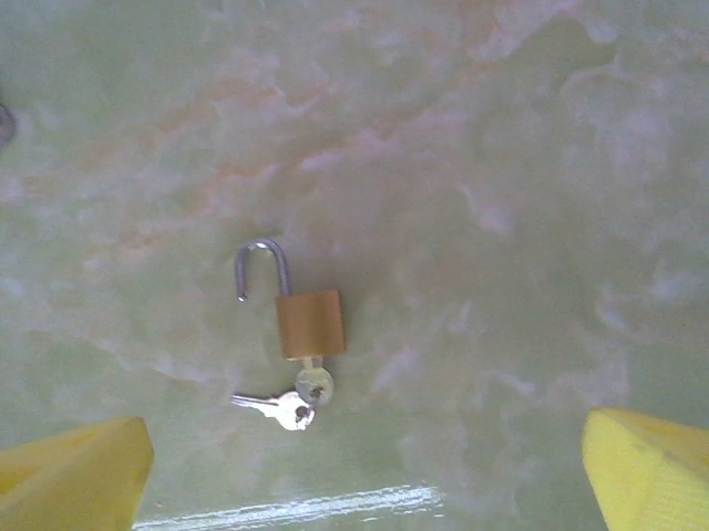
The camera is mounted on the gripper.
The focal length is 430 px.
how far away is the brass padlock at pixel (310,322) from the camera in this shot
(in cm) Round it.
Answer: 16cm
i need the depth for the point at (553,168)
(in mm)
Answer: 177mm
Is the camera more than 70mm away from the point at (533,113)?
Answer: yes
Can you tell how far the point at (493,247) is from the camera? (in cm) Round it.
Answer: 18cm
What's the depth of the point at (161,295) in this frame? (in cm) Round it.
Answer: 17cm
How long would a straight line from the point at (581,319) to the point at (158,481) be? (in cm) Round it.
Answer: 18cm
